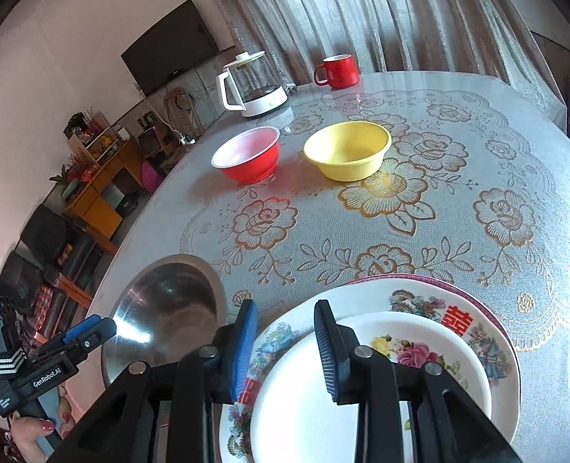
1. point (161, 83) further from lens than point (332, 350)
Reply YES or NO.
YES
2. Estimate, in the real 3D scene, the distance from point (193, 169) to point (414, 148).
approximately 45.0 centimeters
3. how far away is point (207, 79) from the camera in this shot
approximately 173.8 centimeters
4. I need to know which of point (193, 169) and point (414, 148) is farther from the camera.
point (193, 169)
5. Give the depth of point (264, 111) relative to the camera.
approximately 55.5 centimeters
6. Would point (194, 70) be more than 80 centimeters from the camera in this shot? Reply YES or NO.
YES
